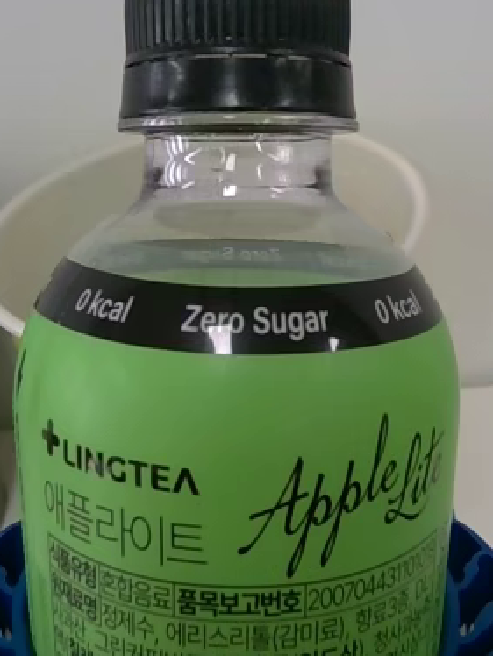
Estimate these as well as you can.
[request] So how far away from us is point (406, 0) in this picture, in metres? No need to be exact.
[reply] 0.36 metres.
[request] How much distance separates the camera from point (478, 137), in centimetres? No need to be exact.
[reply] 40 centimetres.
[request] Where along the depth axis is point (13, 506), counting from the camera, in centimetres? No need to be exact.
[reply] 48 centimetres.
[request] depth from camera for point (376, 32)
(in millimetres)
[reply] 365 millimetres.
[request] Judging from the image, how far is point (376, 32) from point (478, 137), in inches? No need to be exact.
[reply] 4 inches.
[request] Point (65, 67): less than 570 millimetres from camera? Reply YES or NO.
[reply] YES.
